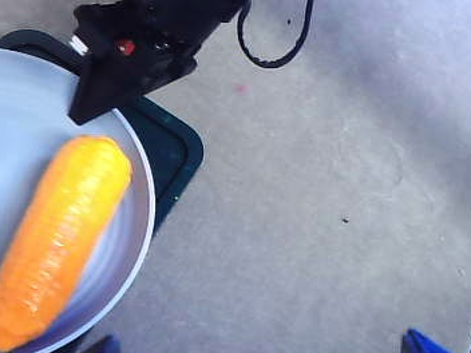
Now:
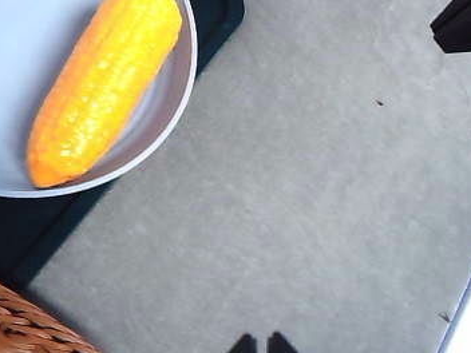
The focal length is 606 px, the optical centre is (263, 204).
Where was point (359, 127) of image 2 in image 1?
[326, 247]
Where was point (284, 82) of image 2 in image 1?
[248, 212]
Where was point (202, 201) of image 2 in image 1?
[176, 342]
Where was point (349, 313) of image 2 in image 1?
out of view
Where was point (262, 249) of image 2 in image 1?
out of view
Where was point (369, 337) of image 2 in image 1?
out of view
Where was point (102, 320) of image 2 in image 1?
out of view
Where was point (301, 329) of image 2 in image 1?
out of view
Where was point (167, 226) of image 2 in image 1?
out of view
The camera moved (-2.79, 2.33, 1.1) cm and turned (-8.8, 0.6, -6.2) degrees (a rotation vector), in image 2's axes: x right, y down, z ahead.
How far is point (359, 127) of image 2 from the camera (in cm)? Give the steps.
Same point in image 1: (326, 247)
Lens distortion: small
With the camera's turn undone = (326, 247) rotated by (8.8, -0.6, 6.2) degrees = (320, 160)
Parallax in x = 320 − 359 = -39 px
Pixels from centre = 320 − 263 = 57 px
Depth = (focal length × move right − pixels from centre × move ahead) / parallax = (606 × (-2.79) − 57 × 1.1) / (-39) = (-1690.74 − 62.7) / (-39) = -1753.44 / (-39) = 45.0 cm
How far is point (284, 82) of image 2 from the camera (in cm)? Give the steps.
Same point in image 1: (248, 212)
Lens distortion: small
With the camera's turn undone = (248, 212) rotated by (8.8, -0.6, 6.2) degrees = (246, 116)
Parallax in x = 246 − 284 = -38 px
Pixels from centre = 246 − 263 = -17 px
Depth = (focal length × move right − pixels from centre × move ahead) / parallax = (606 × (-2.79) − (-17) × 1.1) / (-38) = (-1690.74 − (-18.7)) / (-38) = -1672.04 / (-38) = 44.0 cm
